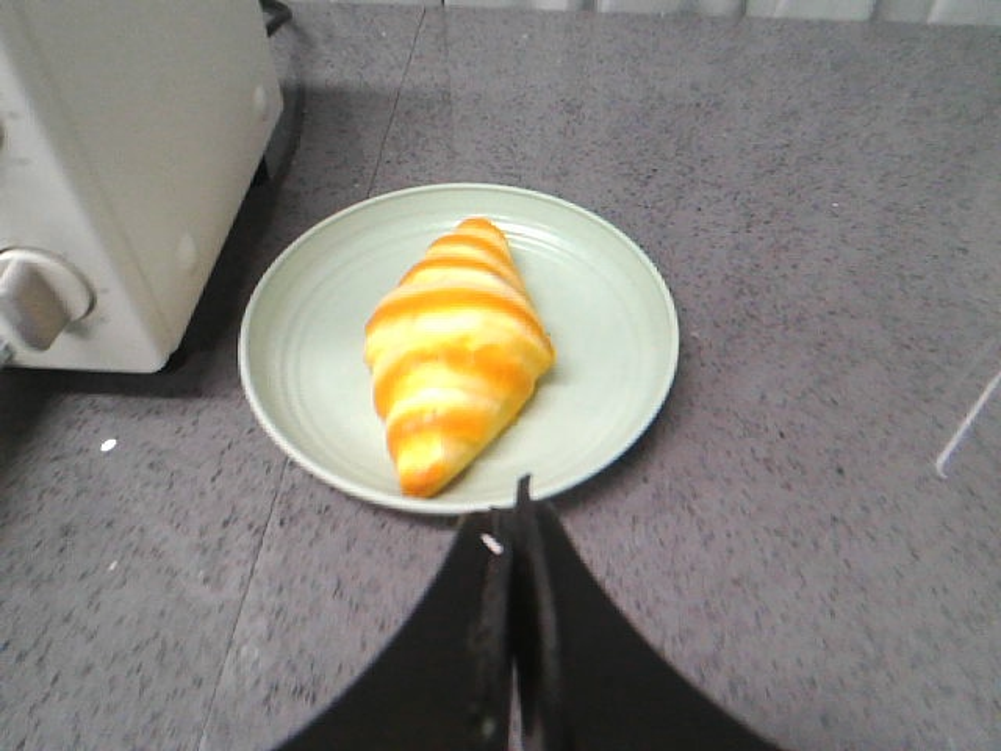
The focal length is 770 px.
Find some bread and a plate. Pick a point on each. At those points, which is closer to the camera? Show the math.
Bread: at (460, 351), depth ≈ 31.1 cm
Plate: at (599, 293), depth ≈ 38.4 cm
Compare the depths: 31.1 < 38.4
Closer to the camera: bread
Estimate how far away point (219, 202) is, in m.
0.37
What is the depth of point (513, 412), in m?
0.33
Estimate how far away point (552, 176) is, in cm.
46.7
